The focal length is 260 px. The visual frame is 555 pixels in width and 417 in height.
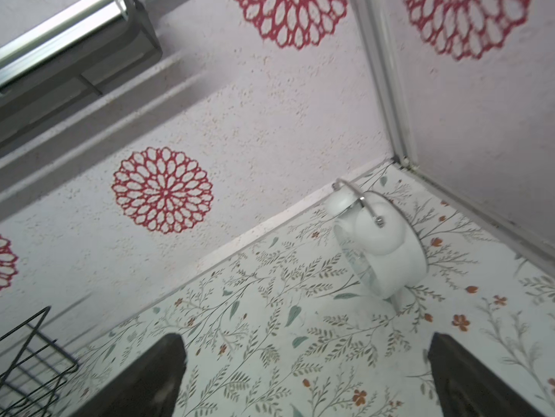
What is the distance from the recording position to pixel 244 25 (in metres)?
0.41

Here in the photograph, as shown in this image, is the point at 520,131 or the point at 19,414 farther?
the point at 19,414

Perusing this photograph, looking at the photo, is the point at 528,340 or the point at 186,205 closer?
the point at 528,340

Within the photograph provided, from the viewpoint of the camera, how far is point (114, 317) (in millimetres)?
624

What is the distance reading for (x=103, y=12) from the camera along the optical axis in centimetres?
36.0

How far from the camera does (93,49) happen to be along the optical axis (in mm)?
300

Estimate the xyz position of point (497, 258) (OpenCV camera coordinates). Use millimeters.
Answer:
(257, 55, 272)

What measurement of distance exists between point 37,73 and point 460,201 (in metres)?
0.64

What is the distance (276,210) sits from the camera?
22.82 inches

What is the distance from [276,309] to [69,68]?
373 mm

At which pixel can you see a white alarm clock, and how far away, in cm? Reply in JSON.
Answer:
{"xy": [381, 249], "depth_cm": 23.5}

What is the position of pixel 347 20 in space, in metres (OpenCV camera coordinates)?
(0.123, -0.306, 0.427)

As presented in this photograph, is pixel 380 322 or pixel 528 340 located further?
pixel 380 322

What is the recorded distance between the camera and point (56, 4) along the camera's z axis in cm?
37.5

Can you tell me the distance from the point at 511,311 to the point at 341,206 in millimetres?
196

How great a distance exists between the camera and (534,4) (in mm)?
194

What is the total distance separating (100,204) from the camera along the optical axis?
1.696 feet

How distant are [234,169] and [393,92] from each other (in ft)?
1.10
